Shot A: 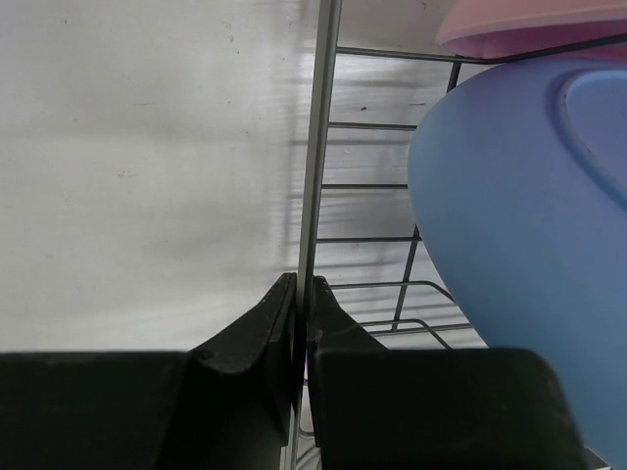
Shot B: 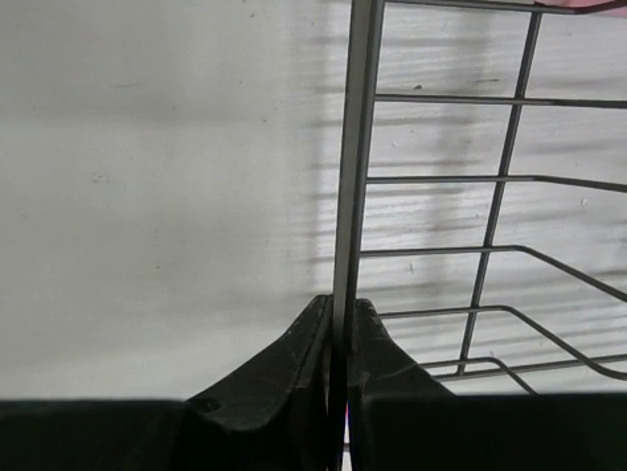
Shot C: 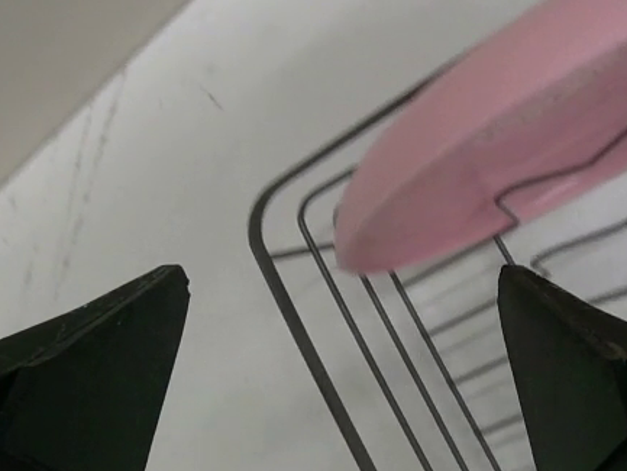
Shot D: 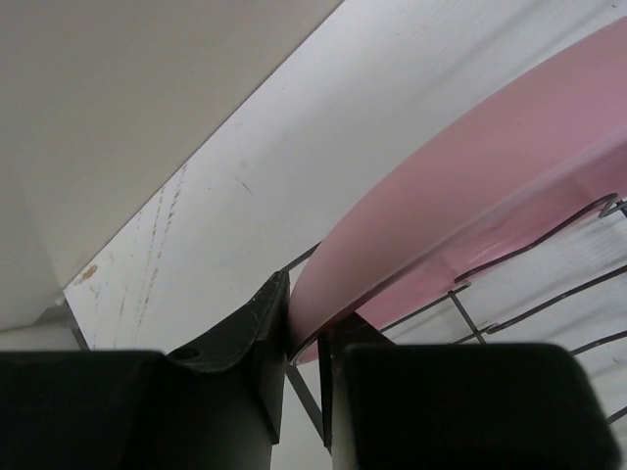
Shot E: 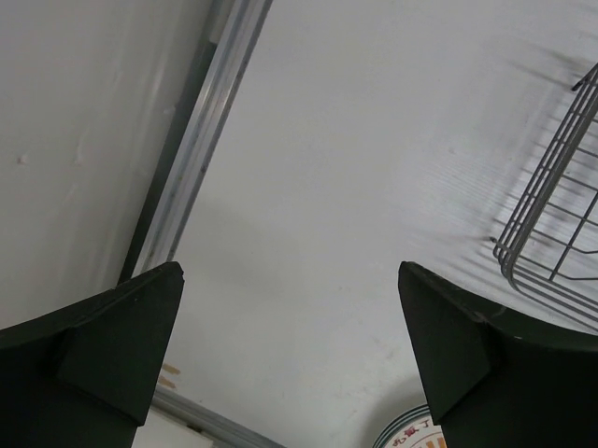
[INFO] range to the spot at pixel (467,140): 0.393 m
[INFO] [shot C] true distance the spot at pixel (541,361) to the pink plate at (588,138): 0.139 m
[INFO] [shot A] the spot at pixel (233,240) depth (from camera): 0.216 m
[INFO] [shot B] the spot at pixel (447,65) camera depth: 0.195 m
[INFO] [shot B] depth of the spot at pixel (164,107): 0.185 m
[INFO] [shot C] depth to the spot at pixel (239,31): 0.374 m
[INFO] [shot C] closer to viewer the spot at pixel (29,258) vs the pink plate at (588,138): The pink plate at (588,138)
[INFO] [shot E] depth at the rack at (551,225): 0.390 m
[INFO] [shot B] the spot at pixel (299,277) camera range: 0.229 m
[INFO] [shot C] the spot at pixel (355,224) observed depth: 0.186 m
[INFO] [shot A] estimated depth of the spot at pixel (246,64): 0.170 m
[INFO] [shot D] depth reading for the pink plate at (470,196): 0.074 m
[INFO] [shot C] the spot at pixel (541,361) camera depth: 0.112 m
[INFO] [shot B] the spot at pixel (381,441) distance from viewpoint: 0.032 m
